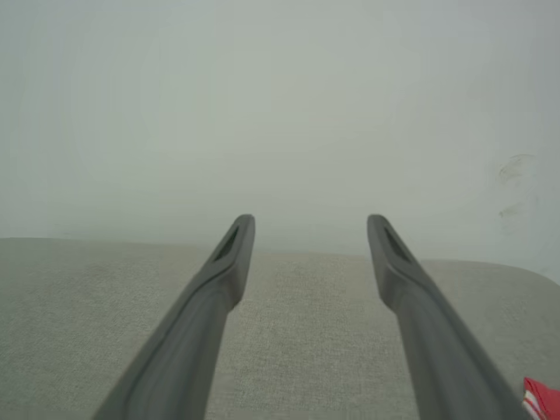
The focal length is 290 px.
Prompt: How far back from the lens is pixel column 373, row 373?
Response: 257 millimetres

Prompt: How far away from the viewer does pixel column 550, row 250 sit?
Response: 574 millimetres

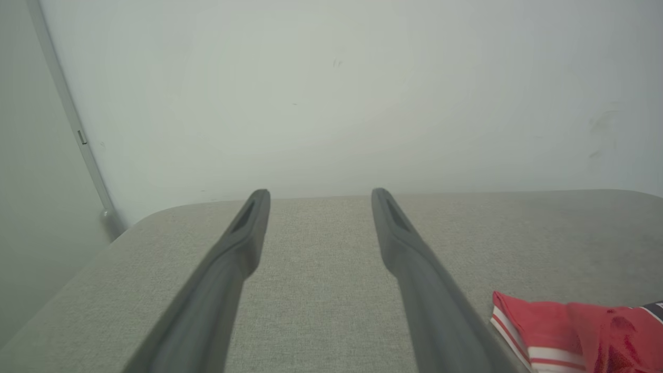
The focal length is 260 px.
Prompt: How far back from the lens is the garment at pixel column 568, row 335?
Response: 222 millimetres

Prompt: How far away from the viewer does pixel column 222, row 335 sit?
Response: 63 millimetres

